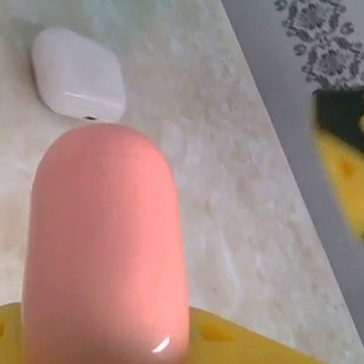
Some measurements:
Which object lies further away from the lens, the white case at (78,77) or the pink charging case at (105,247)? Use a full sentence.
Of the two, the white case at (78,77) and the pink charging case at (105,247), the farther is the white case.
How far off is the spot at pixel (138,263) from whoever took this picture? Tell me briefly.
The depth of the spot at pixel (138,263) is 2.4 inches.
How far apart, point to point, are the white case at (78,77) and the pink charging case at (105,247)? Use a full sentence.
The straight-line distance between the white case at (78,77) and the pink charging case at (105,247) is 7.7 inches.
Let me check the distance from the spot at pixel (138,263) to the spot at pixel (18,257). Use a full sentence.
A string stretched from the spot at pixel (138,263) to the spot at pixel (18,257) would measure 6.0 inches.
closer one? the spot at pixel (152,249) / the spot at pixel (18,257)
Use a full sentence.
Of the two, the spot at pixel (152,249) and the spot at pixel (18,257), the one nearest the camera is the spot at pixel (152,249).
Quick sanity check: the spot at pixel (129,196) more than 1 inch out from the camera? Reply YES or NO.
YES
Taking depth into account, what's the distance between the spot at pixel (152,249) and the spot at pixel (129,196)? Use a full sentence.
The real-world distance between the spot at pixel (152,249) and the spot at pixel (129,196) is approximately 0.3 inches.
